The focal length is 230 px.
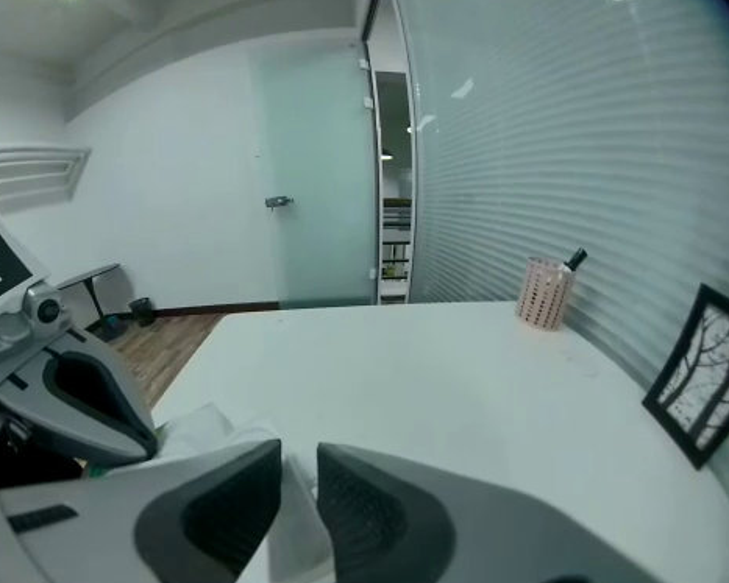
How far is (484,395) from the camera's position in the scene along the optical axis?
222 millimetres

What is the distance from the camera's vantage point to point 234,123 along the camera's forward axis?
157.7 cm

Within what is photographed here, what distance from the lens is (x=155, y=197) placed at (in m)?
1.60

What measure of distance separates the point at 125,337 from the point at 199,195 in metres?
1.64

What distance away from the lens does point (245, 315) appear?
0.38m

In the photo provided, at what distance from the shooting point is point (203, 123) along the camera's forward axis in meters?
1.52

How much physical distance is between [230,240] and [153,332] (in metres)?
1.22

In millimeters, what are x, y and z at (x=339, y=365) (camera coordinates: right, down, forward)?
(-27, 84, 258)

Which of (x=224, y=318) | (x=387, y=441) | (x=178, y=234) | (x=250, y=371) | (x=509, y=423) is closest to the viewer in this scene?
(x=387, y=441)

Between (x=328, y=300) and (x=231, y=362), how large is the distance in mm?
1950

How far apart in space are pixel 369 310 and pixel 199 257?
7.086 feet

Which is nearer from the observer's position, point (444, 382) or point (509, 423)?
point (509, 423)

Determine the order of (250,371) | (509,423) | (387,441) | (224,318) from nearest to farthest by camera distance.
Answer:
(387,441) < (509,423) < (250,371) < (224,318)

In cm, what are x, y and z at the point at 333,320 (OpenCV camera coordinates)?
(-4.8, 4.5, 36.3)

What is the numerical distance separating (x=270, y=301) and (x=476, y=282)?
6.151ft

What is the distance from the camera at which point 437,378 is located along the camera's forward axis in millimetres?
245

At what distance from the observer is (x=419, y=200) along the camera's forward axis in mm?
1101

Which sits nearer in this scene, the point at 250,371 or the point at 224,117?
the point at 250,371

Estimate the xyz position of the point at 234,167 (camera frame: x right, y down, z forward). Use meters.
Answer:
(-1.015, -1.087, 1.691)

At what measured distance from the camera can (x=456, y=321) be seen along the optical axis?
0.37 meters

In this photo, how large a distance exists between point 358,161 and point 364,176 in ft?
0.44

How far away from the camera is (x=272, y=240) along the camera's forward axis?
1.94m

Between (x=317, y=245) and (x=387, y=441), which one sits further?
(x=317, y=245)
